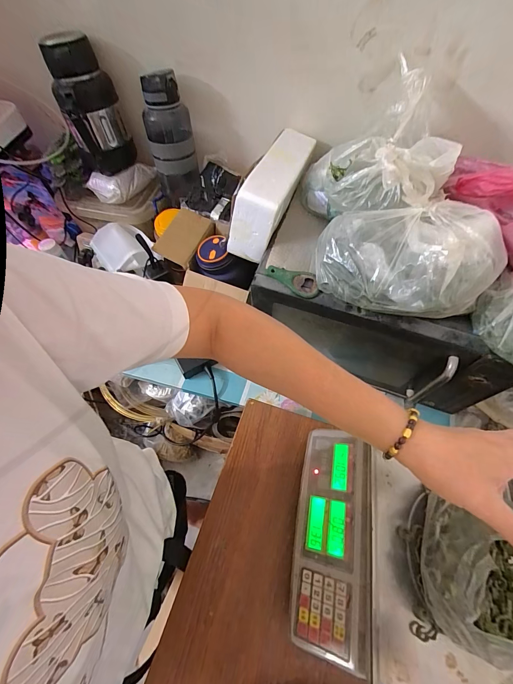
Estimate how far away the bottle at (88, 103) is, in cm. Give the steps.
Edge pixels: (56, 32), (120, 172)
Physical size ≈ 32.1 cm
Size in the image = √((120 − 56)² + (172 − 32)²) = 154 px
Focal length ≈ 300 px
Distance from the camera = focal length × physical size / size in the image = 300 × 32.1 / 154 = 62.5 cm
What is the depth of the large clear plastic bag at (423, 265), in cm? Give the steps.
Edge pixels: (315, 274), (506, 249)
Physical size ≈ 27.3 cm
Size in the image = √((506 − 315)² + (274 − 249)²) = 193 px
Distance from the camera = focal length × physical size / size in the image = 300 × 27.3 / 193 = 42.4 cm
